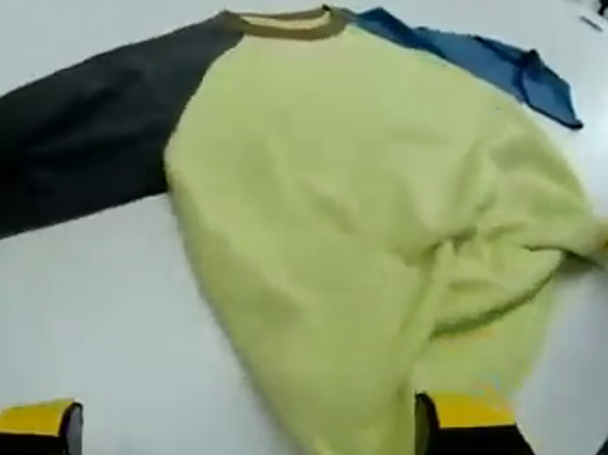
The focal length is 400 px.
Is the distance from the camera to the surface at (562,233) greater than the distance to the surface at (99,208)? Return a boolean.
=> true
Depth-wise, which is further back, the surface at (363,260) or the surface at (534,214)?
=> the surface at (534,214)
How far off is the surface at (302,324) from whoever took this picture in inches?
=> Close to 7.1 inches.
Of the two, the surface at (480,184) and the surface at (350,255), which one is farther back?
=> The surface at (480,184) is the farther one.
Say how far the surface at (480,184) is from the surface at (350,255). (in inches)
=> Best guess: 5.0 inches.
